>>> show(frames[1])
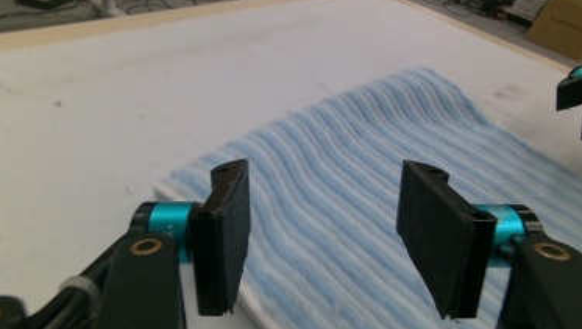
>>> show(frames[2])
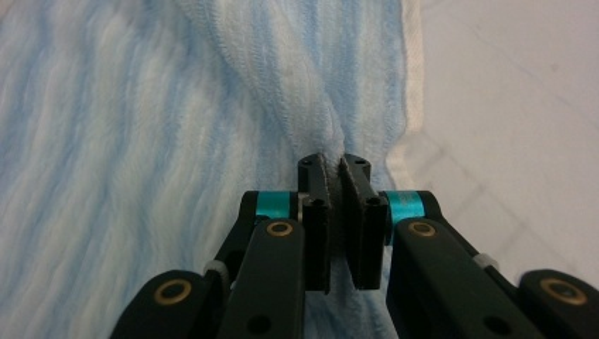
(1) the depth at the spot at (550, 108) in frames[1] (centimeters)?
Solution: Its depth is about 36 cm.
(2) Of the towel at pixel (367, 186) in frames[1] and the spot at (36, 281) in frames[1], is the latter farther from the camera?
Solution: no
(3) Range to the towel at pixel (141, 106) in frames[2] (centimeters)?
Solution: The camera is 11 cm from the towel at pixel (141, 106) in frames[2].
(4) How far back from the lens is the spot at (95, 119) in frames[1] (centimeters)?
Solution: It's roughly 23 cm from the lens.
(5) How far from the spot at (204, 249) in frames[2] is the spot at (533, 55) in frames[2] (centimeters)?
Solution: It comes to 16 cm.
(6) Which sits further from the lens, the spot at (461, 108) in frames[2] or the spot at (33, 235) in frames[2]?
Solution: The spot at (461, 108) in frames[2] is further.
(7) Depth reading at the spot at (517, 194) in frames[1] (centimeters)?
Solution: 24 cm or so.
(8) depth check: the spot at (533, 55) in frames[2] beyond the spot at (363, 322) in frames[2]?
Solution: yes
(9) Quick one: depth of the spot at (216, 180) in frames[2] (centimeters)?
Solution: Close to 10 cm.
